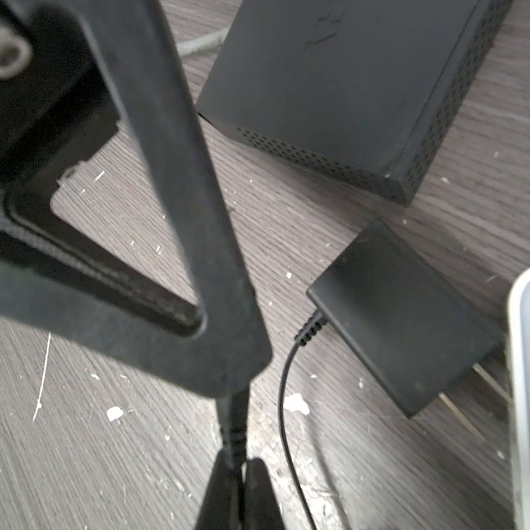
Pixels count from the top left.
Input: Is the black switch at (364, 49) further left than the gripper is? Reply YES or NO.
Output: NO.
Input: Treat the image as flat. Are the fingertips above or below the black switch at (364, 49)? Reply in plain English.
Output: The fingertips appear below the black switch at (364, 49) in the image.
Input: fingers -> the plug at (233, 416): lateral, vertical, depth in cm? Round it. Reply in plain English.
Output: 0 cm to the left, 2 cm up and 0 cm back from the fingertips.
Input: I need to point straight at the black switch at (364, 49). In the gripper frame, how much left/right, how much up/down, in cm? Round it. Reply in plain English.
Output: In the gripper frame, pointing the fingers straight at the black switch at (364, 49) calls for a shift of 4 cm to the right and 9 cm up.
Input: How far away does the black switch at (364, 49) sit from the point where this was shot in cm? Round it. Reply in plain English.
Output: I'd estimate 13 cm.
